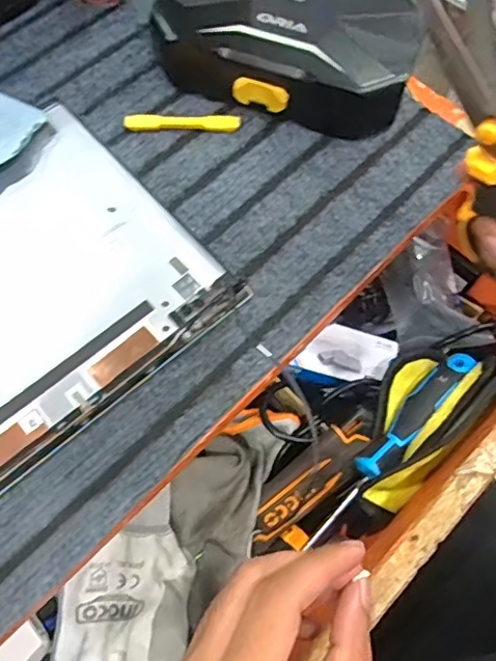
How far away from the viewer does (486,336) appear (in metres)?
0.435

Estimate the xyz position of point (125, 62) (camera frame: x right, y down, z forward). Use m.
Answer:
(-0.094, -0.204, 0.442)

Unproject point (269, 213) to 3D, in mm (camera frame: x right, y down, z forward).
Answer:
(14, -79, 389)

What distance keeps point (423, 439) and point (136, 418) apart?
193 mm

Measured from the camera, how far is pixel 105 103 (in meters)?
0.426

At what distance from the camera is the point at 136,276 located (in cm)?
36.9

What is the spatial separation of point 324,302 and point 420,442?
0.389 ft

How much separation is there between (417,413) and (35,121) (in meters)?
0.333

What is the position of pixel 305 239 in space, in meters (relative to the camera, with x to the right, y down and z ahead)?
(0.038, -0.060, 0.382)

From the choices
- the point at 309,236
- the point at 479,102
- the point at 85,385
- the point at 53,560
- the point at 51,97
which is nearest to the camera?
the point at 479,102

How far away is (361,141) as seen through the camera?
16.39 inches

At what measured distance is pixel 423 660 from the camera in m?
0.483

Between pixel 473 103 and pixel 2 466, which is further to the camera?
pixel 2 466

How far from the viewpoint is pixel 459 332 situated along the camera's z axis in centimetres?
44.9

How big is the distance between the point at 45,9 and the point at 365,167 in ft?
0.960

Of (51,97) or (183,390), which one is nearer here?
(183,390)

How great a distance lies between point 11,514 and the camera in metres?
0.307

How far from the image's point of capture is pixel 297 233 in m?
0.384

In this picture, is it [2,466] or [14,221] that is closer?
[2,466]

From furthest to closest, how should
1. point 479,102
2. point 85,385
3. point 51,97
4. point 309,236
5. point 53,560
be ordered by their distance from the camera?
1. point 51,97
2. point 309,236
3. point 85,385
4. point 53,560
5. point 479,102

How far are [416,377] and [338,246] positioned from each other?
0.391 feet

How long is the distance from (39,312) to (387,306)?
26.7cm

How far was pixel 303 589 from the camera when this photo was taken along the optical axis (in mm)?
221
